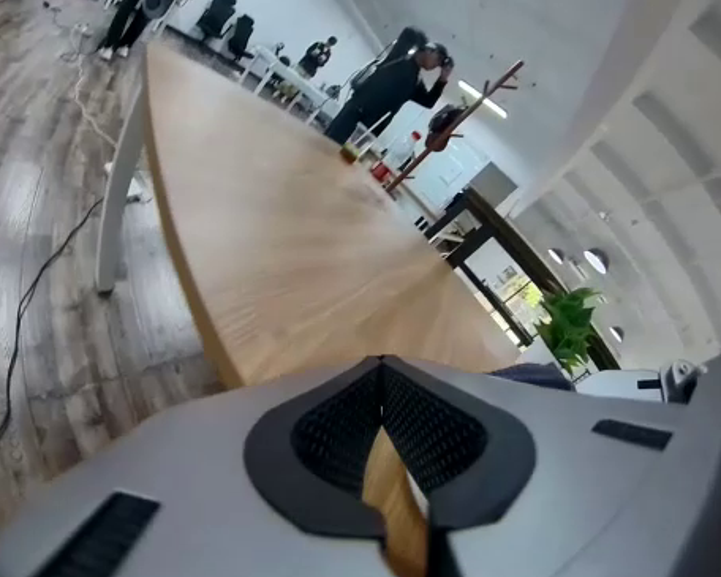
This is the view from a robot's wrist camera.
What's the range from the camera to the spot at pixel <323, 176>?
0.45 m
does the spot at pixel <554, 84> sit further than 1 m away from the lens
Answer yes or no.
yes
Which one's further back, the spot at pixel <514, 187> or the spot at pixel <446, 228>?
the spot at pixel <514, 187>
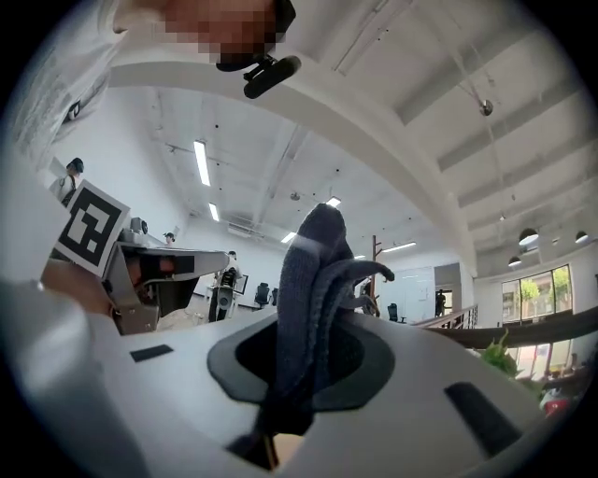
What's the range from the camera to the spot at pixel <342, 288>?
0.08 m
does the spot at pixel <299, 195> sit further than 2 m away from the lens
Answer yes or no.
yes
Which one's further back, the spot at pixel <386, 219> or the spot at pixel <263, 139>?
the spot at pixel <386, 219>
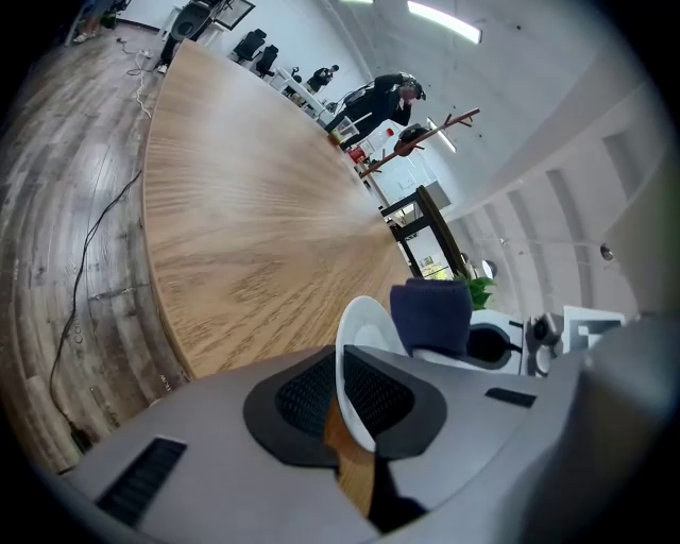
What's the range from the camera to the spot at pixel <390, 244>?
0.55 m
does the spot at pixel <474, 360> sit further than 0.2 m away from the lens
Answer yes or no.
no
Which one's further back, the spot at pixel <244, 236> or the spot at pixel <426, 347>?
the spot at pixel <426, 347>
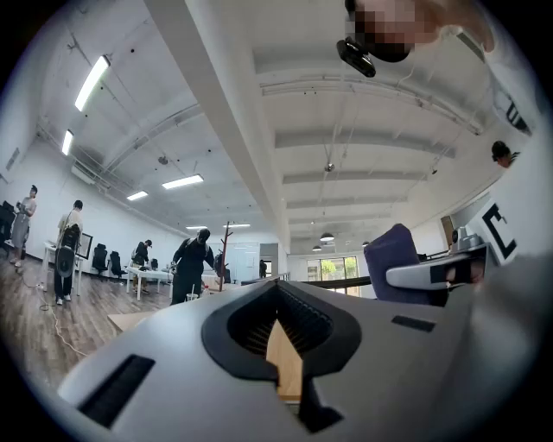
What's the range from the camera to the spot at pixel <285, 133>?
2.54 m
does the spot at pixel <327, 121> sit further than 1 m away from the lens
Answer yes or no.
yes
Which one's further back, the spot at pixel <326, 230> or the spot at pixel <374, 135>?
the spot at pixel <326, 230>
